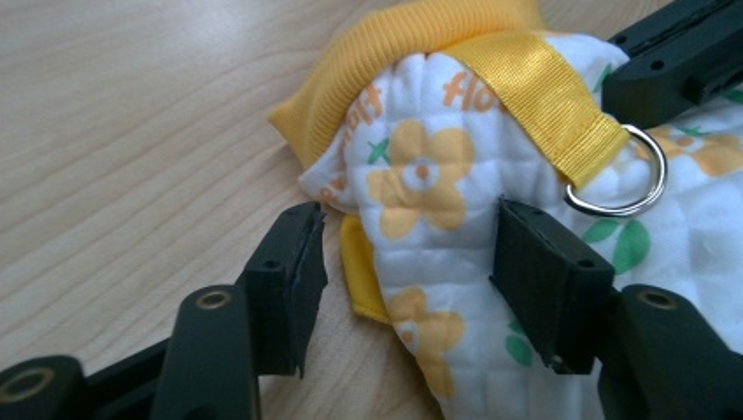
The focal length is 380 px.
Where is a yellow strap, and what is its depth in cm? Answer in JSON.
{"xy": [517, 63], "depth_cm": 9.4}
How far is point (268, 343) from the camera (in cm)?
7.4
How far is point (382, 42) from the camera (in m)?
0.101
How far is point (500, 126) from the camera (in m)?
0.096
